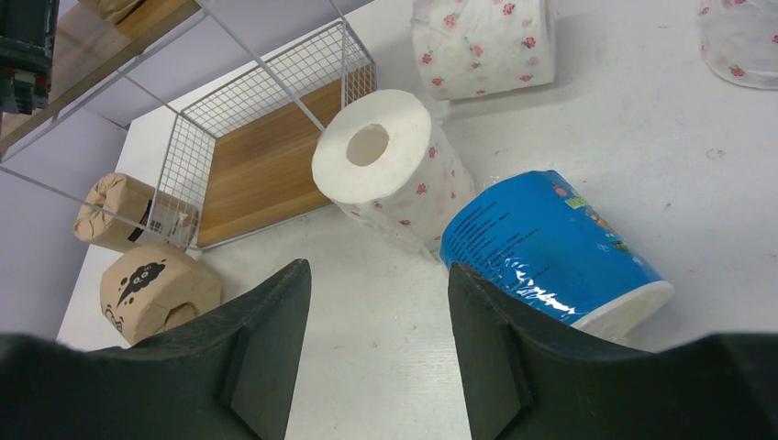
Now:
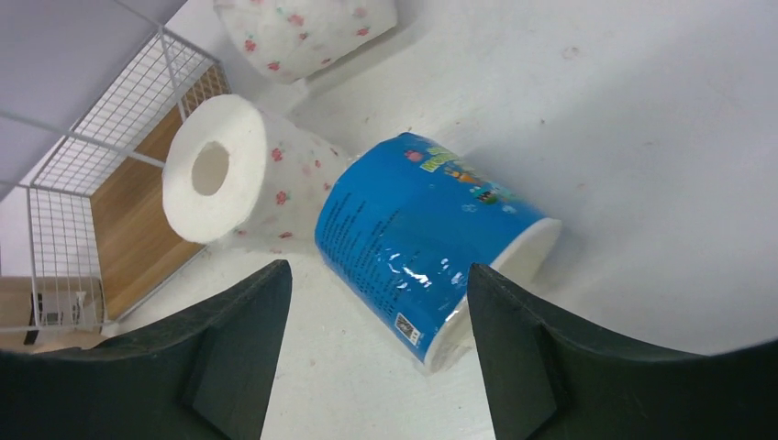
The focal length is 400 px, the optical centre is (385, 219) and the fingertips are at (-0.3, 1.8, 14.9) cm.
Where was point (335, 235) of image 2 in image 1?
[469, 232]
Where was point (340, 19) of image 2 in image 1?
[513, 62]
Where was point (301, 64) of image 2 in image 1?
[459, 87]
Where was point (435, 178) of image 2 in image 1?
[576, 214]
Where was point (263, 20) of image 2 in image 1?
[448, 42]
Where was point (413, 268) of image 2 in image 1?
[539, 280]
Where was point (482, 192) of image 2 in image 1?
[615, 240]
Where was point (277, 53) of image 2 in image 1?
[446, 72]
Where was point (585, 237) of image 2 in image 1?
[684, 318]
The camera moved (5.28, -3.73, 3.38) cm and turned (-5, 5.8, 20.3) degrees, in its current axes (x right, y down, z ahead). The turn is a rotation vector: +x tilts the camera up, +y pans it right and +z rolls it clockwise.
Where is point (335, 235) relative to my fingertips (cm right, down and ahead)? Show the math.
Match in image 1: (469, 232)
Lens distortion: small
Corrected for the turn = (469, 232) rotated by (5, -5.8, -20.3) degrees = (422, 175)
Parallax in x = 422 − 335 = 87 px
Pixels from centre = 422 − 385 = 37 px
Depth = (focal length × move right − pixels from centre × move ahead) ÷ parallax = (400 × 5.28 − 37 × 3.38) ÷ 87 = (2112 − 125.06) ÷ 87 = 1986.94 ÷ 87 = 22.8 cm
Right of the camera = (x − centre x) × depth ÷ focal length = (335 − 385) × 22.8 ÷ 400 = -2.9 cm
Down from the camera = (y − centre y) × depth ÷ focal length = (235 − 219) × 22.8 ÷ 400 = 0.9 cm
From the fingertips = (right, down, depth) − fingertips = (-2.9, 0.9, 22.8) − (-0.3, 1.8, 14.9) = (-2.6, -0.9, 7.9) cm
Is that point where the fingertips would close? no
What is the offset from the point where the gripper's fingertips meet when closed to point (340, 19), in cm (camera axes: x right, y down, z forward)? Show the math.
Match in image 1: (513, 62)
Lens distortion: small
Corrected for the turn = (513, 62) rotated by (5, -5.8, -20.3) degrees = (406, -5)
Parallax in x = 406 − 340 = 66 px
Pixels from centre = 406 − 385 = 21 px
Depth = (focal length × move right − pixels from centre × move ahead) ÷ parallax = (400 × 5.28 − 21 × 3.38) ÷ 66 = (2112 − 70.98) ÷ 66 = 2041.02 ÷ 66 = 30.9 cm
Right of the camera ≈ -3.5 cm
Down from the camera ≈ -15.6 cm
From the fingertips = (right, down, depth) − fingertips = (-3.5, -15.6, 30.9) − (-0.3, 1.8, 14.9) = (-3.2, -17.4, 16.0) cm
Is that point where the fingertips would close? no
